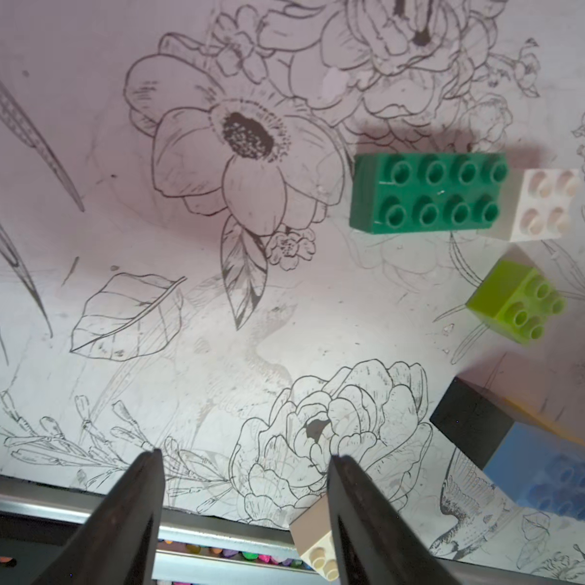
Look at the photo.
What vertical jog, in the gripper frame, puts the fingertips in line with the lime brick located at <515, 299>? Up by 0.5cm.
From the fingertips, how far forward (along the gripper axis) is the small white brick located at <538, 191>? ~9.1cm.
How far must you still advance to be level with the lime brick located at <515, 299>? ~8.9cm.
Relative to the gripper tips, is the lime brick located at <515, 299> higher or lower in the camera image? Higher.
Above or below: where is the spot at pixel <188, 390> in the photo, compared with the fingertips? Above.
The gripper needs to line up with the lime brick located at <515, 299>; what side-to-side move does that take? Right by 14.0cm.
